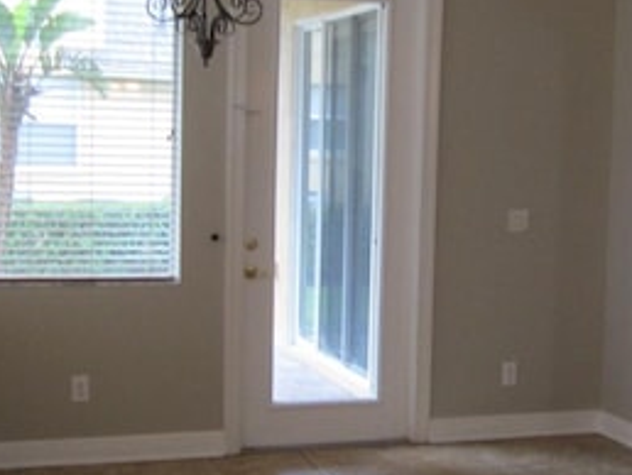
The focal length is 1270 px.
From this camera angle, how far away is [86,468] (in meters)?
5.53

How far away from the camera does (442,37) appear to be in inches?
234

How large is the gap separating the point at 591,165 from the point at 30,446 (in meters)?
2.97

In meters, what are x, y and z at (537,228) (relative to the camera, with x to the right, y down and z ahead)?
(1.09, -0.04, 6.17)

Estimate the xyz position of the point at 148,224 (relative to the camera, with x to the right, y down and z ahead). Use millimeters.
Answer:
(-736, -58, 5685)

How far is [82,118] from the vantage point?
5.59 meters

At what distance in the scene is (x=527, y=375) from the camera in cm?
623

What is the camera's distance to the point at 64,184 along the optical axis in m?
5.58

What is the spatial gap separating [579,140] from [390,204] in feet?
3.32

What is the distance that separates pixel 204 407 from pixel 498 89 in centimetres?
204

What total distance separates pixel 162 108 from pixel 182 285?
30.8 inches

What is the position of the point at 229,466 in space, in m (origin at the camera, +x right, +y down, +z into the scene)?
(-0.38, 1.01, 5.62)

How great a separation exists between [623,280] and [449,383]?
1004 mm

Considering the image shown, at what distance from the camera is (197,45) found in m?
5.45

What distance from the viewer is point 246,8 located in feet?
17.8

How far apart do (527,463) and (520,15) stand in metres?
2.13

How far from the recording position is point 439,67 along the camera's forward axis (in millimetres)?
5946

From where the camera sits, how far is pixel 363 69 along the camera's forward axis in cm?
607
